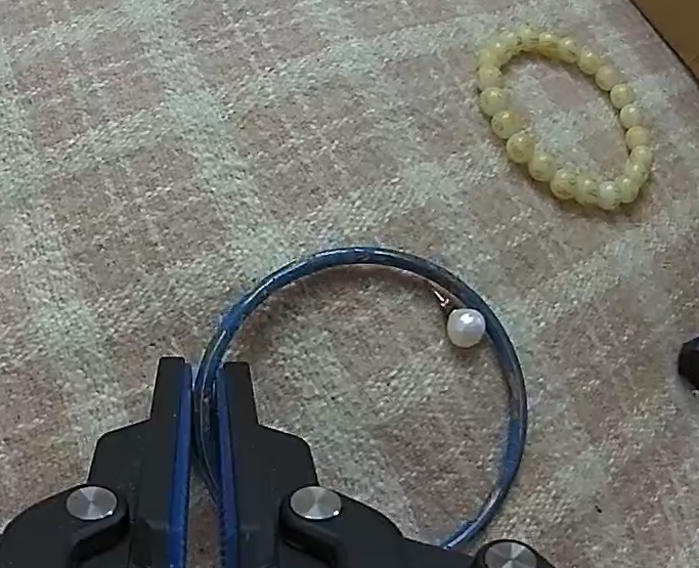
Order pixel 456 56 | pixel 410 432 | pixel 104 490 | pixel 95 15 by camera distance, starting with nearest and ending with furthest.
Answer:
pixel 104 490
pixel 410 432
pixel 95 15
pixel 456 56

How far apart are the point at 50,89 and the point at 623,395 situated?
163mm

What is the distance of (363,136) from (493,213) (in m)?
0.038

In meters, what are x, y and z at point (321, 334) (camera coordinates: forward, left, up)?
(0.133, 0.006, -0.011)

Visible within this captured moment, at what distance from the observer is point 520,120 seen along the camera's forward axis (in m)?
0.165

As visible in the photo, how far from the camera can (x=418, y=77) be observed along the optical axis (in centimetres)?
16.5

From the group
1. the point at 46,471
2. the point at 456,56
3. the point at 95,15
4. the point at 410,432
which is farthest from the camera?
the point at 456,56

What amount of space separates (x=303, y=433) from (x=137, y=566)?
0.057 metres

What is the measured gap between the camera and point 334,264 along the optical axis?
0.450 ft

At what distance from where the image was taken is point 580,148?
170 mm

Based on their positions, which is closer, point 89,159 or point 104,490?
point 104,490

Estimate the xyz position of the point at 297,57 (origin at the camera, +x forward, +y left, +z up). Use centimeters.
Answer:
(15.8, 1.2, 5.9)

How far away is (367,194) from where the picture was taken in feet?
0.484

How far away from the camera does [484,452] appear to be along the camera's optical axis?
0.436ft

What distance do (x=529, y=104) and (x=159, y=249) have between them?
11.1cm

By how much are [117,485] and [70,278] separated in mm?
59

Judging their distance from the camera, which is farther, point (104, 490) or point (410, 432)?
point (410, 432)

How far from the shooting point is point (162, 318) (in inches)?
5.00

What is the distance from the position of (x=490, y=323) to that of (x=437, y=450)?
3.1cm

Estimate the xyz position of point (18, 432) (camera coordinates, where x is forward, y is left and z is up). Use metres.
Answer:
(0.111, 0.064, -0.031)

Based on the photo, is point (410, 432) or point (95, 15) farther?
point (95, 15)

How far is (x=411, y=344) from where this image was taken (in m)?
0.137

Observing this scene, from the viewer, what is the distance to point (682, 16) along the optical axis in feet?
0.606
